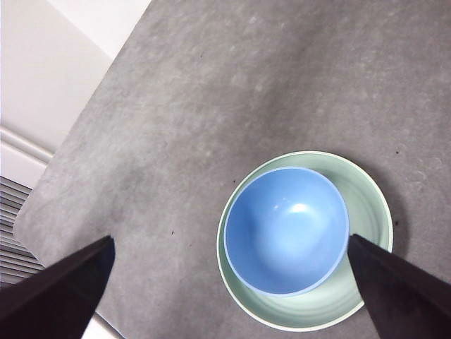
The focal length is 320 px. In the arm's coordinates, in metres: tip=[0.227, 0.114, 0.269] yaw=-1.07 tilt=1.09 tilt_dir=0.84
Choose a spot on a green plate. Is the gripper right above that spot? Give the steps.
Green plate: pixel (325, 306)
Going straight down, the gripper lands at: (375, 334)
Offset right in the picture ~ -0.042 m
Offset up in the picture ~ 0.029 m
Picture right, in the arm's axes = (cos(yaw), sin(yaw)) = (cos(-1.07), sin(-1.07)) = (0.480, -0.877)
Picture up, in the arm's axes = (-sin(yaw), cos(yaw)) = (0.877, 0.480)
Move = offset right * picture right + offset up * picture up = -0.042 * (0.480, -0.877) + 0.029 * (0.877, 0.480) = (0.005, 0.051) m
Target = tip + move = (0.227, 0.114) + (0.005, 0.051) = (0.232, 0.165) m
Length of the move = sqrt(0.005**2 + 0.051**2) = 0.051 m
Lined up (within 0.02 m)? 0.051 >= 0.02, so no
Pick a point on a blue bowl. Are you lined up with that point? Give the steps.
Blue bowl: pixel (287, 227)
Going straight down, the gripper lands at: (375, 334)
Offset right in the picture ~ -0.069 m
Offset up in the picture ~ 0.118 m
Picture right, in the arm's axes = (cos(yaw), sin(yaw)) = (cos(-1.07), sin(-1.07)) = (0.480, -0.877)
Picture up, in the arm's axes = (-sin(yaw), cos(yaw)) = (0.877, 0.480)
Move = offset right * picture right + offset up * picture up = -0.069 * (0.480, -0.877) + 0.118 * (0.877, 0.480) = (0.070, 0.117) m
Target = tip + move = (0.227, 0.114) + (0.070, 0.117) = (0.297, 0.231) m
Length of the move = sqrt(0.070**2 + 0.117**2) = 0.136 m
Lined up (within 0.02 m)? 0.136 >= 0.02, so no
